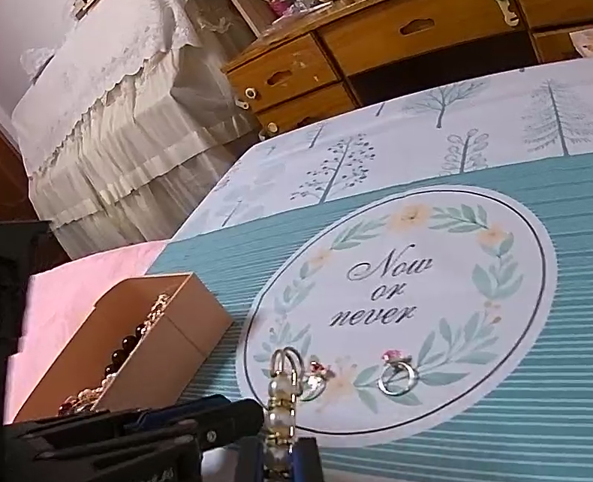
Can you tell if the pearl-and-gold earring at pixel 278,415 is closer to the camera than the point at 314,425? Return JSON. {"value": true}
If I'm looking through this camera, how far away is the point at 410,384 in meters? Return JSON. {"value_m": 0.203}
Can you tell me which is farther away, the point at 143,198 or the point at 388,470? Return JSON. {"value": "point at 143,198"}
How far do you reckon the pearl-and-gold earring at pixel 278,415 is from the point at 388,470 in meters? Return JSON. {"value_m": 0.075}
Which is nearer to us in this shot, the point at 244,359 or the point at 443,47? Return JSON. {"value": "point at 244,359"}
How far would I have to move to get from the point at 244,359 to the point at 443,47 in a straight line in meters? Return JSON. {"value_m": 0.965}
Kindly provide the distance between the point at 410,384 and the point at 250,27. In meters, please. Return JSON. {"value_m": 1.488}
